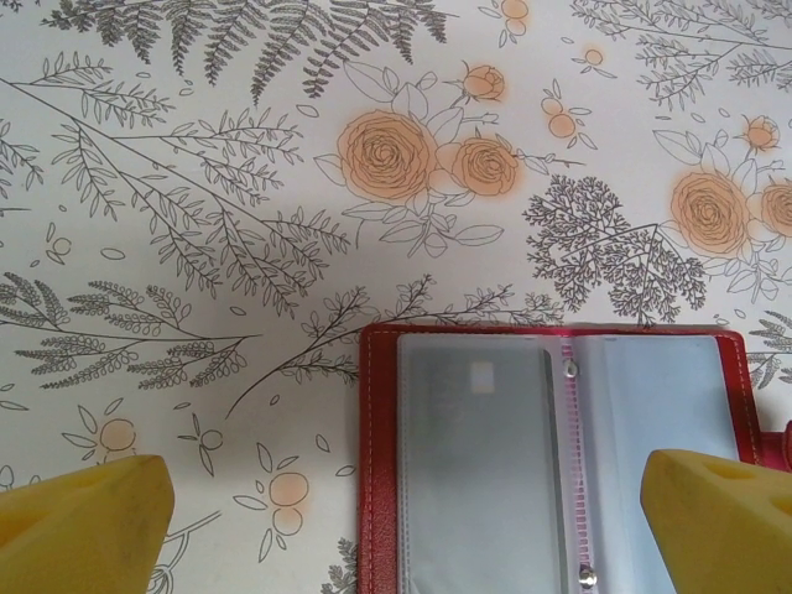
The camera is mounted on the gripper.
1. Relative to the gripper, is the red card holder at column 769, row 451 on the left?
No.
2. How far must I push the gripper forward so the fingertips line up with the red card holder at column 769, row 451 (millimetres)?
About 76mm.
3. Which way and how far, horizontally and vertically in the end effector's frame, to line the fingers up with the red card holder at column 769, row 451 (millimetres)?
Right 145mm, down 66mm.
